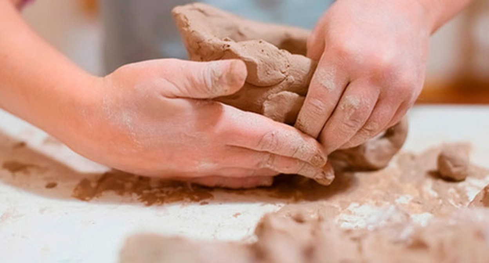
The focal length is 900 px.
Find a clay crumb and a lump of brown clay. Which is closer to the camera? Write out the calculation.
Clay crumb: pixel (453, 163), depth ≈ 56.2 cm
Lump of brown clay: pixel (272, 74), depth ≈ 50.9 cm
Depths: 50.9 < 56.2
Closer: lump of brown clay
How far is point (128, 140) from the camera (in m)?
0.511
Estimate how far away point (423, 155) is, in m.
0.606
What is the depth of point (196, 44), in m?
0.516
